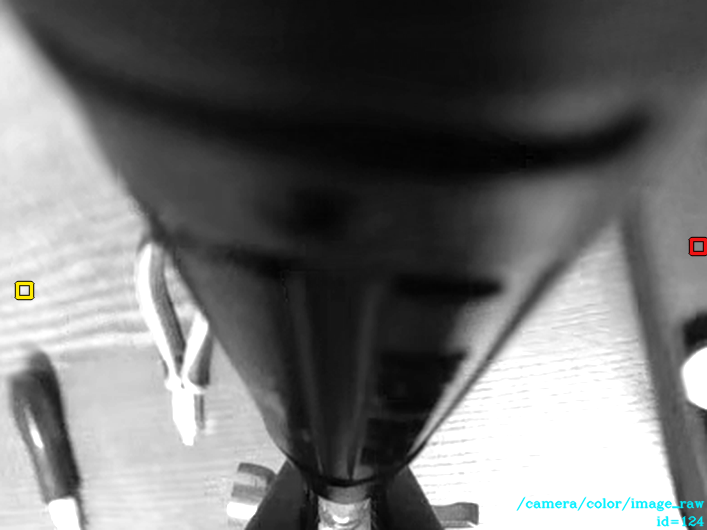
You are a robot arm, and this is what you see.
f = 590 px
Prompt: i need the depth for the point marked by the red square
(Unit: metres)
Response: 0.227m

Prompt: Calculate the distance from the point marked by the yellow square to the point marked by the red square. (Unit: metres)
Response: 0.350m

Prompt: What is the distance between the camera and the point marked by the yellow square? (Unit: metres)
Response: 0.345m

